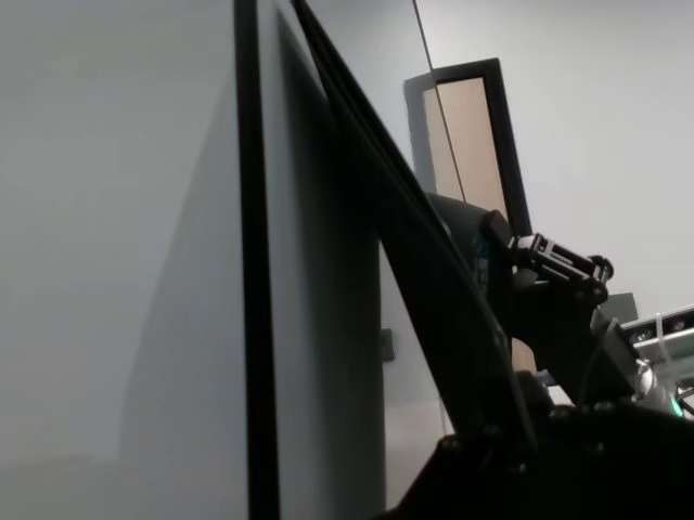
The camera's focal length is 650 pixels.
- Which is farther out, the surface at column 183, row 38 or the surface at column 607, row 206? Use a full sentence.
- For the surface at column 183, row 38 versus the surface at column 607, row 206, the deeper object is the surface at column 607, row 206.
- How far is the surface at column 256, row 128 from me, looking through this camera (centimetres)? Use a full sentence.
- The distance between the lens and the surface at column 256, row 128 is 17.0cm.
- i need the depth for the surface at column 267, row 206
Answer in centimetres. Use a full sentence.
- The surface at column 267, row 206 has a depth from the camera of 16.9cm.
